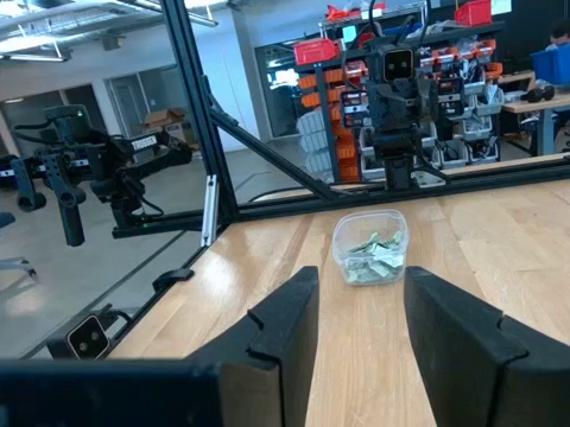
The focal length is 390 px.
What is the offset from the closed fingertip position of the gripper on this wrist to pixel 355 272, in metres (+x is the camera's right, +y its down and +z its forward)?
(0.066, 0.053, 0.359)

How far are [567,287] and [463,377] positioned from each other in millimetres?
398

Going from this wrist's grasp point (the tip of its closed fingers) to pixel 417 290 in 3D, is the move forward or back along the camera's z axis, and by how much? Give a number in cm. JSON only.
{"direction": "back", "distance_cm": 1.8}

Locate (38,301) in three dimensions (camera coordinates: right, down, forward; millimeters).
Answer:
(-1839, 666, 3055)

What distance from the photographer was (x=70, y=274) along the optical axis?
3.470 m

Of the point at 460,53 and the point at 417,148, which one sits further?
the point at 460,53

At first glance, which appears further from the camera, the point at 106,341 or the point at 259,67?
the point at 259,67

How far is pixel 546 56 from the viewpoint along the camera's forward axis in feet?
6.744

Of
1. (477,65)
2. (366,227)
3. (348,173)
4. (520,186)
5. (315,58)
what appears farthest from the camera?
(348,173)

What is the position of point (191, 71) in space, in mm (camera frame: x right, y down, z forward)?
(-174, -268, 746)

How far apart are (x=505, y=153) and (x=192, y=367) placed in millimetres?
2478

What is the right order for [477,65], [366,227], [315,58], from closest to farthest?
1. [366,227]
2. [477,65]
3. [315,58]

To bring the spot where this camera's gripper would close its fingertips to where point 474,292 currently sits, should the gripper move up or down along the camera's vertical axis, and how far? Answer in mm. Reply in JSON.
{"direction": "down", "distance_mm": 67}

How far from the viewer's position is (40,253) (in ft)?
14.091

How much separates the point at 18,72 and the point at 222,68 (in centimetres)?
277.3

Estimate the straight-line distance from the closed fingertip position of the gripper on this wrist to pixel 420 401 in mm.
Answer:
233

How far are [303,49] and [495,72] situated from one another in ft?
3.877

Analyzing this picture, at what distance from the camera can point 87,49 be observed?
548.6cm

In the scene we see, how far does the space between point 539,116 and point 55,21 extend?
18.911ft

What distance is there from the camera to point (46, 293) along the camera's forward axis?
317.0cm

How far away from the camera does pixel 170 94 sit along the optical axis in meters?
5.531

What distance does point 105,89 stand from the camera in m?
5.589

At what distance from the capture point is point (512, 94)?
6.843ft

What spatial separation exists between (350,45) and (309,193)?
6.572 ft

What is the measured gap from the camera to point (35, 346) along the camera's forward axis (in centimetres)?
239.7

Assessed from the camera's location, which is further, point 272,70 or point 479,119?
point 272,70

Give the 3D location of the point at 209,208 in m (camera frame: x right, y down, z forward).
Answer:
(-0.146, -0.010, 0.775)
